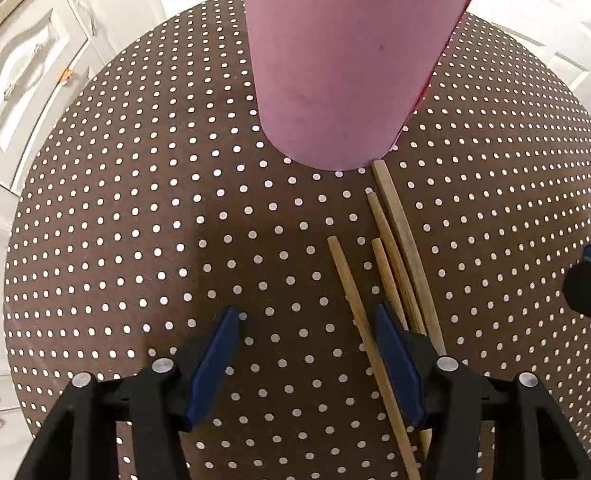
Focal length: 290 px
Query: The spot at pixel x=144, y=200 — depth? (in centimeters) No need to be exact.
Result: 13 cm
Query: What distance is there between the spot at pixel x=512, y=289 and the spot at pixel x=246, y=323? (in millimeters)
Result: 136 mm
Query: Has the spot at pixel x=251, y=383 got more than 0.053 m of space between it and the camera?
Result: yes
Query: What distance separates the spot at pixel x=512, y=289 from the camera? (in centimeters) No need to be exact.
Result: 12 cm
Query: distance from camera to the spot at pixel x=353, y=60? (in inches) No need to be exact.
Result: 3 in
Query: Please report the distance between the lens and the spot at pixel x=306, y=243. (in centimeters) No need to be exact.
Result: 13 cm
